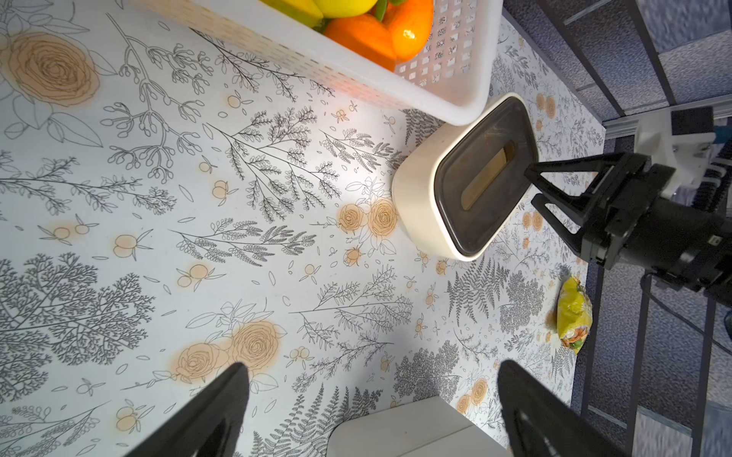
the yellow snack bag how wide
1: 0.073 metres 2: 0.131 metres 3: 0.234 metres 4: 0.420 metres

1

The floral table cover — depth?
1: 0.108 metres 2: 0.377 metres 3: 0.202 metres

3

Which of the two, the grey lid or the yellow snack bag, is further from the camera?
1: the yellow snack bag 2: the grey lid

1

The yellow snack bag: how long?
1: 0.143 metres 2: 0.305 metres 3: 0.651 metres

1

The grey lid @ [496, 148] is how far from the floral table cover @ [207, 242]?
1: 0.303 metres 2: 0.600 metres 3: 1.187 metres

1

